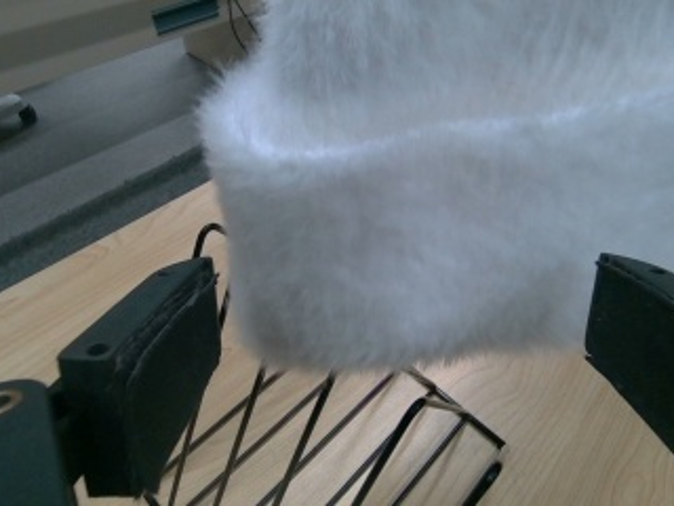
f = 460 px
Compute the depth of the rack at pixel (325, 441) in camera coordinates. [metres] Digits only.
0.32
Compute the depth of pixel (74, 83) in camera coordinates. [metres] Digits only.
1.79
Compute the depth of pixel (190, 87) in camera coordinates. [metres] Digits only.
1.77
Compute the depth of pixel (76, 144) in camera coordinates. [metres] Digits only.
1.53
